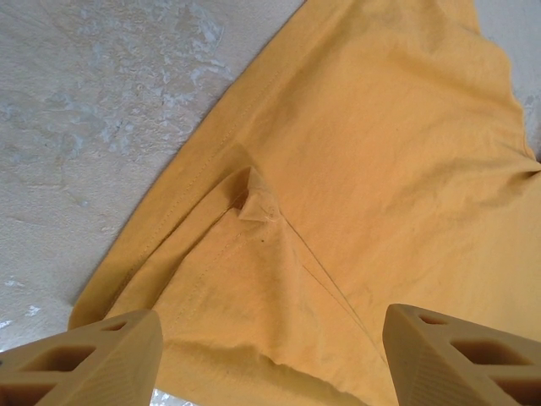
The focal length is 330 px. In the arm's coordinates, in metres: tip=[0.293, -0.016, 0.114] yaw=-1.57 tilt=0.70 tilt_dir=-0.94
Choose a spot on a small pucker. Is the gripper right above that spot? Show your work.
Small pucker: pixel (254, 204)
Spot straight below the gripper: (167, 255)
Gap right in the image ≈ 0.038 m
Gap up in the image ≈ 0.027 m
Image right, in the arm's axes = (cos(yaw), sin(yaw)) = (cos(-1.57), sin(-1.57)) = (0.001, -1.000)
Image up, in the arm's axes = (-sin(yaw), cos(yaw)) = (1.000, 0.001)
Move = gap right × image right + gap up × image up = 0.038 × (0.001, -1.000) + 0.027 × (1.000, 0.001) = (0.027, -0.038) m
Goal = tip + move = (0.293, -0.016) + (0.027, -0.038) = (0.320, -0.054) m
Length of the move = √(0.027² + (-0.038)²) = 0.047 m
Lined up (within 0.02 m)? 0.047 ≥ 0.02, so no
